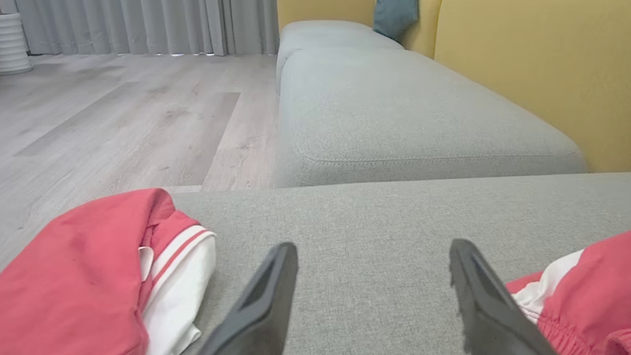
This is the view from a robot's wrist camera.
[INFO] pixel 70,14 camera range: 3513 millimeters
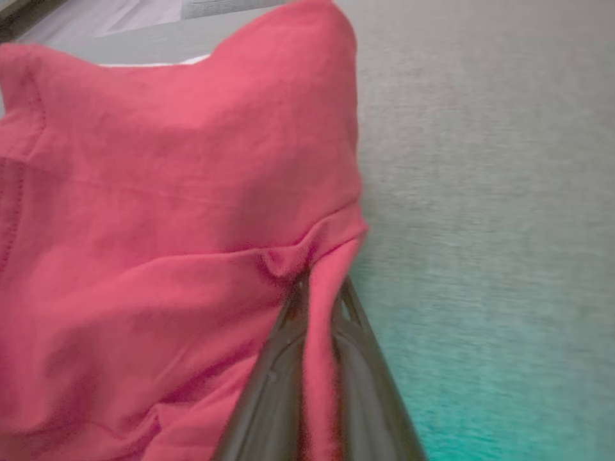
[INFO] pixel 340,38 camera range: 97 millimeters
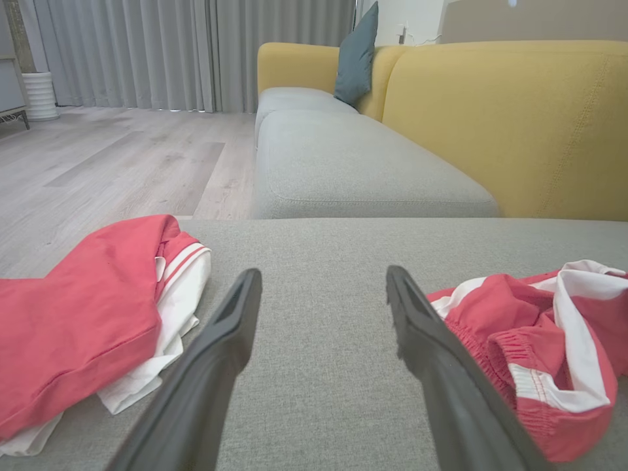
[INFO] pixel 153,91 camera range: 3370 millimeters
